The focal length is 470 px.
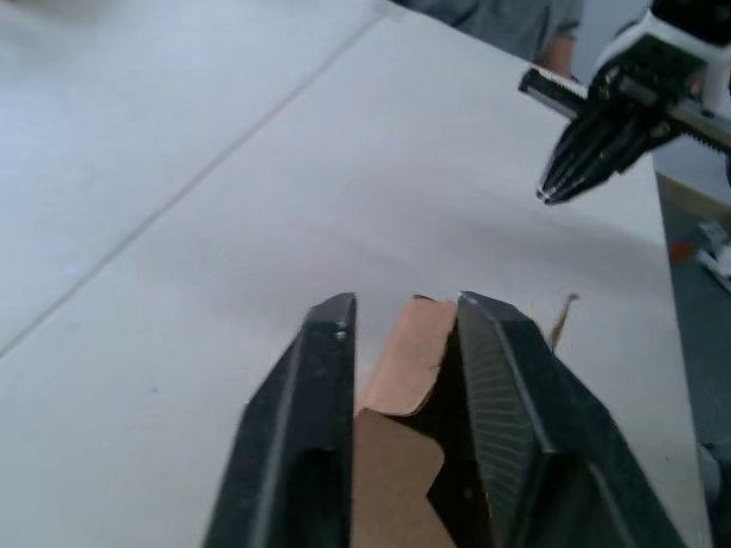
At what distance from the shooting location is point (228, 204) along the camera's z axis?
0.313 metres

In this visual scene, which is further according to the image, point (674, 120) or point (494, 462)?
point (674, 120)

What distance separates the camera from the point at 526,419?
6.2 centimetres

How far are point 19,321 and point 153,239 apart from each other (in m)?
0.081

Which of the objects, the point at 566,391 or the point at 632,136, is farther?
the point at 632,136

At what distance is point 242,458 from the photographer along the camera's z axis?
6.2 centimetres

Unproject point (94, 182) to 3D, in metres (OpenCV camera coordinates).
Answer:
(-0.175, -0.059, 0.297)

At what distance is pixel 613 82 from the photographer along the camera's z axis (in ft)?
0.768

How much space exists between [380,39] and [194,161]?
28.6 cm

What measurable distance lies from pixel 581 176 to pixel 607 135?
0.024 metres

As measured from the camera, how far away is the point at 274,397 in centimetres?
6.8

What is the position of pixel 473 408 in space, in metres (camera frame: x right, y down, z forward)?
(0.019, 0.023, 0.082)

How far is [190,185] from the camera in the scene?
0.316 m

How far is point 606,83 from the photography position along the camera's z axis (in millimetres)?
238

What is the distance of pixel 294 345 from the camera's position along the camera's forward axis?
0.077m

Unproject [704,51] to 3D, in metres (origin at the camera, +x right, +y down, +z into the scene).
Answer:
(0.164, -0.108, 0.224)

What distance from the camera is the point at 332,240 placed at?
1.033ft

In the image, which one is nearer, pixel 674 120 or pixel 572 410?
pixel 572 410

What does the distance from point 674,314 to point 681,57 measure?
8.02 inches

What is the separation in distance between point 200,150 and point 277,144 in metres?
0.057

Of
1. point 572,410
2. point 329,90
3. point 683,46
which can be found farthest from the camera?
point 329,90

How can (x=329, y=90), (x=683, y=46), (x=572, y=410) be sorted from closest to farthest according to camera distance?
(x=572, y=410) < (x=683, y=46) < (x=329, y=90)

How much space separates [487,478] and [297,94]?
390 mm
